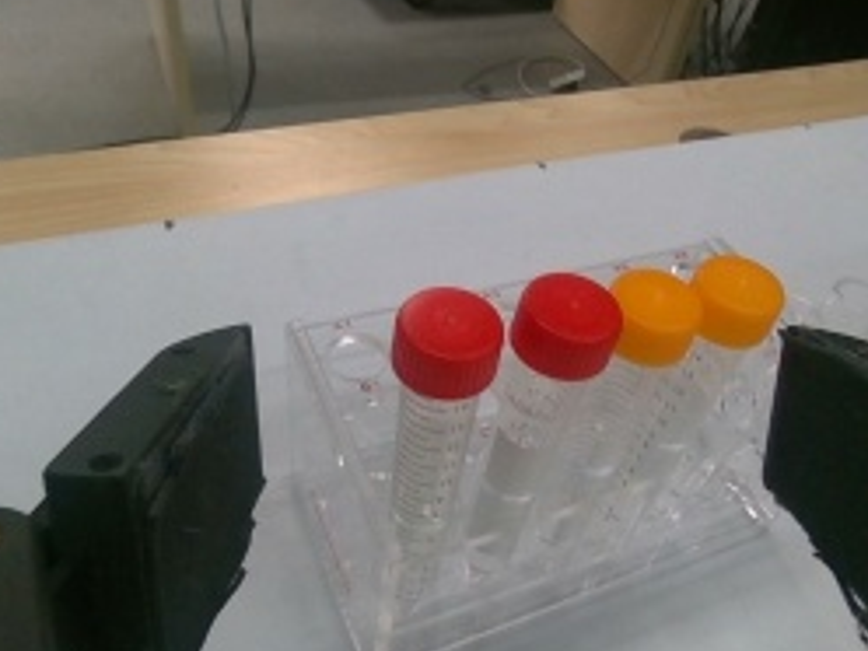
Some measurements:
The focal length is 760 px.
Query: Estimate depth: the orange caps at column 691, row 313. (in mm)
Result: It's 163 millimeters away.
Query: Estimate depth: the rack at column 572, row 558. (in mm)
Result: It's 235 millimeters away.
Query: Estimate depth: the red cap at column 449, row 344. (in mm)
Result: It's 139 millimeters away.
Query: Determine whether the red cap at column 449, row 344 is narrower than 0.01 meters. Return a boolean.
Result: false
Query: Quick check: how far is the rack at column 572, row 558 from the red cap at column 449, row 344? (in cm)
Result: Around 12 centimeters.
